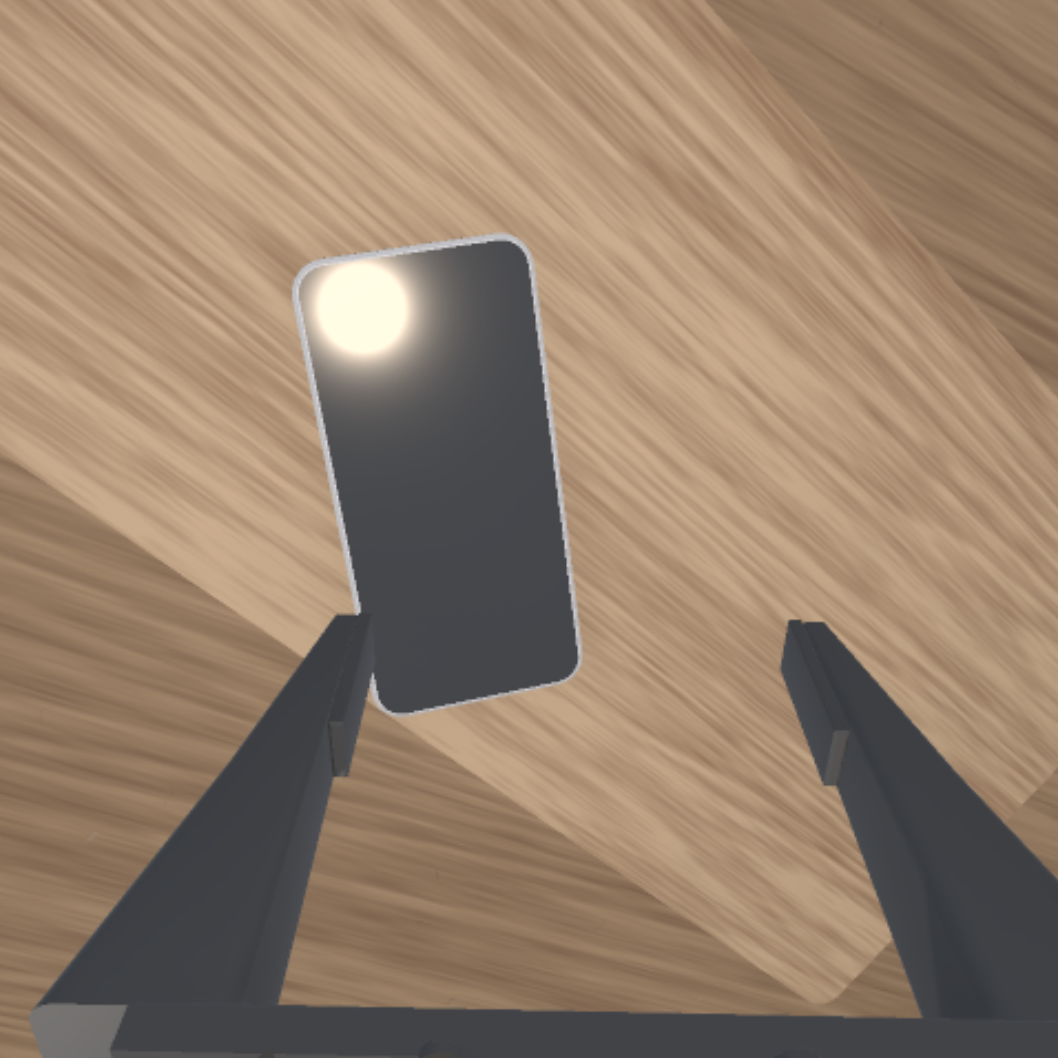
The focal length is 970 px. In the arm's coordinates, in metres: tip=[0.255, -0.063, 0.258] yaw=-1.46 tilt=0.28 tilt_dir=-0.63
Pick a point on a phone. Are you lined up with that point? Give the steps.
Phone: pixel (443, 468)
Going straight down, the gripper lands at: (462, 454)
Error right in the image ~ -0.007 m
Error up in the image ~ -0.004 m
Image right, in the arm's axes = (cos(yaw), sin(yaw)) = (cos(-1.46), sin(-1.46)) = (0.111, -0.994)
Image up, in the arm's axes = (-sin(yaw), cos(yaw)) = (0.994, 0.111)
Move = error right * image right + error up * image up = -0.007 * (0.111, -0.994) + (-0.004) * (0.994, 0.111) = (-0.005, 0.007) m
New position = tip + move = (0.255, -0.063) + (-0.005, 0.007) = (0.250, -0.056) m
Length of the move = sqrt((-0.005)**2 + 0.007**2) = 0.009 m
Lined up (within 0.02 m)? 0.009 < 0.02, so yes
